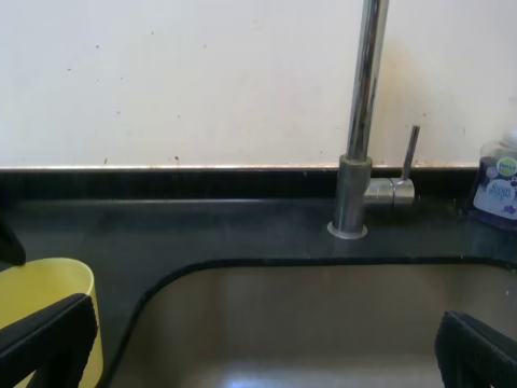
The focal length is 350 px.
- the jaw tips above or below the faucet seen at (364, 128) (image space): Below.
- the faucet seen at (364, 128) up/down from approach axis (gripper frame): Down: 3.9 cm.
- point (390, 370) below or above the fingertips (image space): Below.
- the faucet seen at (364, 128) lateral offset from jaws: Right: 10.0 cm.
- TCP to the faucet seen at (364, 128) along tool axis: 30.3 cm.
